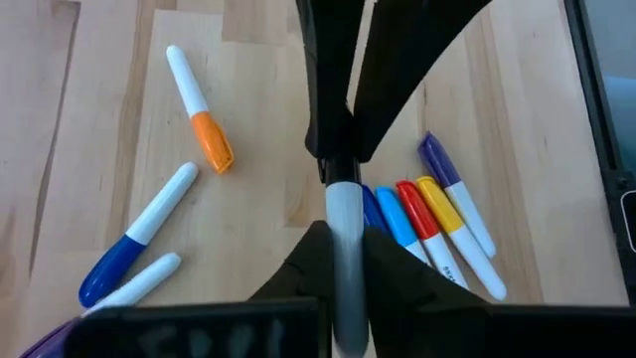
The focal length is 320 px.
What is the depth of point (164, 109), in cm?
19.6
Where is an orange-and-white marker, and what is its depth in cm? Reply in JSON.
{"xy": [213, 140], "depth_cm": 18.5}
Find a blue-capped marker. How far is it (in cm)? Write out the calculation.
Position in the image: (100, 282)
Edges: (129, 227), (149, 243)
Size in pixels = sqrt((149 - 129)**2 + (243 - 227)**2) = 26 px
True size ~ 1.3 cm
Depth = focal length * true size / size in pixels = 320 * 1.3 / 26 = 16.0 cm
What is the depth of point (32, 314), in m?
0.16
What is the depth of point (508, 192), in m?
0.22
